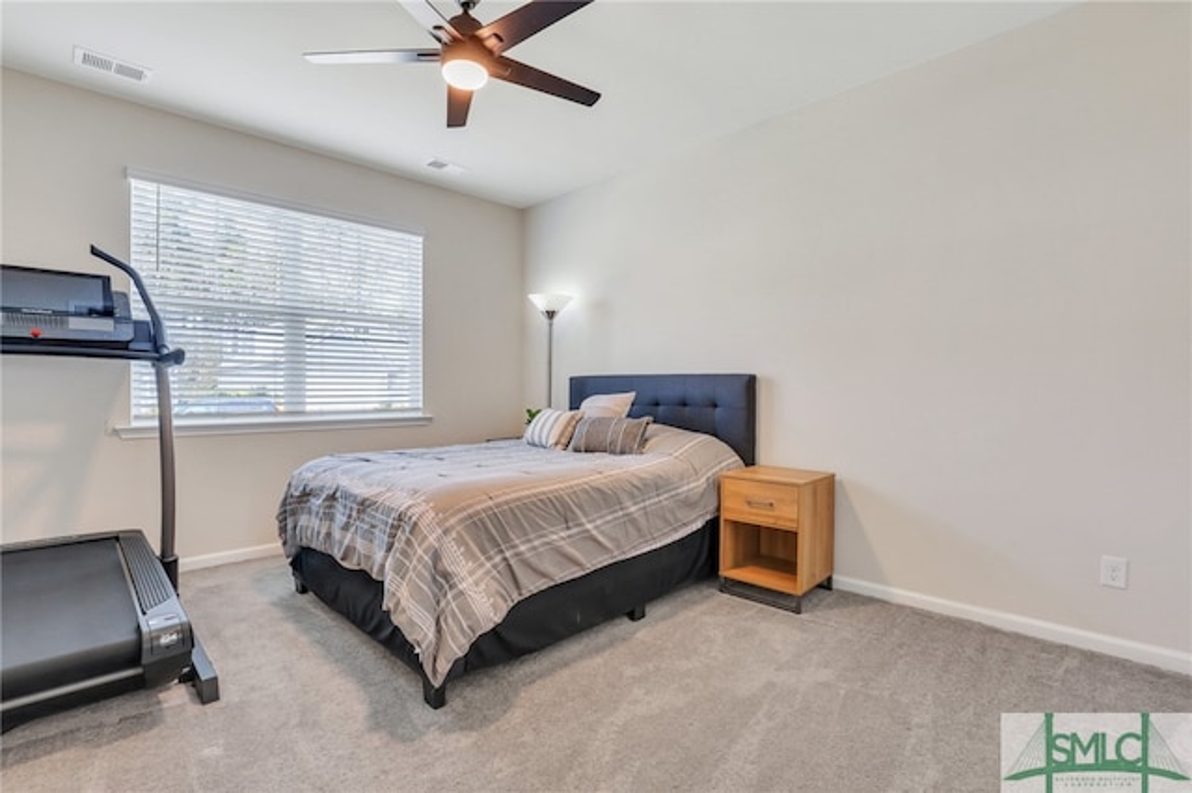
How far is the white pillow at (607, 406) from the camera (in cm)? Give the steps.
Edges: (579, 409), (632, 403)
Real span ≈ 34.9 cm
Span in pixels = √((632 − 579)² + (409 − 403)²) = 53 px
Focal length ≈ 570 px
Distance = focal length × real span / span in pixels = 570 × 34.9 / 53 = 375.3 cm
